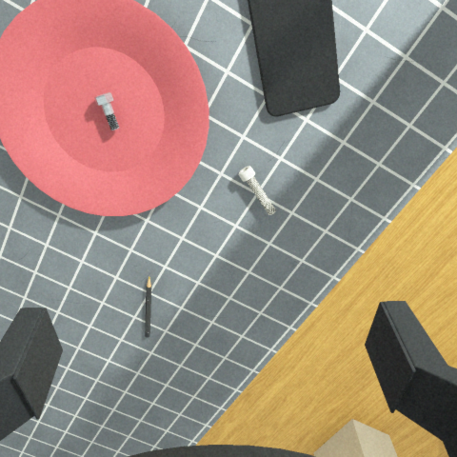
| the bolt seen at <256, 188> sideways correction | 5 cm to the right |
| the plate seen at <68, 119> observed depth | 40 cm |
| the pencil seen at <148, 308> side-to-side offset from the fingertips | 8 cm to the left |
| Euclidean distance to the bolt seen at <108, 109> from fingertips | 32 cm |
